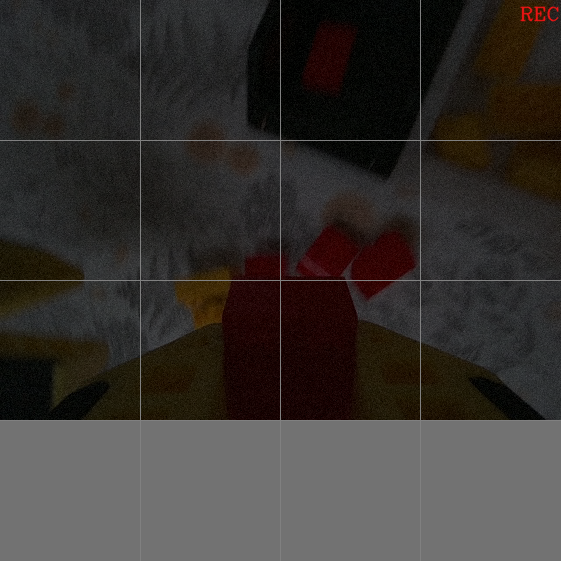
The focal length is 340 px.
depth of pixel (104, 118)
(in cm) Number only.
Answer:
34.5
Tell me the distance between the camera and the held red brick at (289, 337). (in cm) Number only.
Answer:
7.7
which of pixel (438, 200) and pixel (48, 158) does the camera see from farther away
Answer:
pixel (48, 158)
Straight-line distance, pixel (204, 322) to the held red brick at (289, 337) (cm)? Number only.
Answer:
19.5
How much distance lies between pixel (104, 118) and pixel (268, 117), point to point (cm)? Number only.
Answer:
19.1
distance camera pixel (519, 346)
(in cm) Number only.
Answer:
24.4
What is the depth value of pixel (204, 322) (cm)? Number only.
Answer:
25.5
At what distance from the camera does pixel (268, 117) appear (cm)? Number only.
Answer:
26.2
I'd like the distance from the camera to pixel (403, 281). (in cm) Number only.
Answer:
26.6
